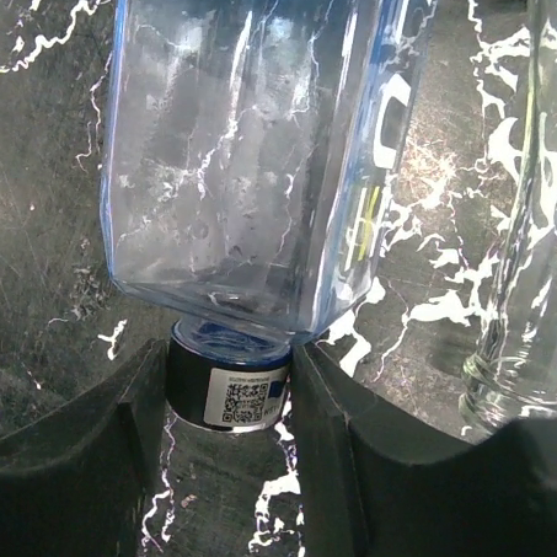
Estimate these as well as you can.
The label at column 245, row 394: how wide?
about 0.8 in

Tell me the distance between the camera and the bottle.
about 4.0 in

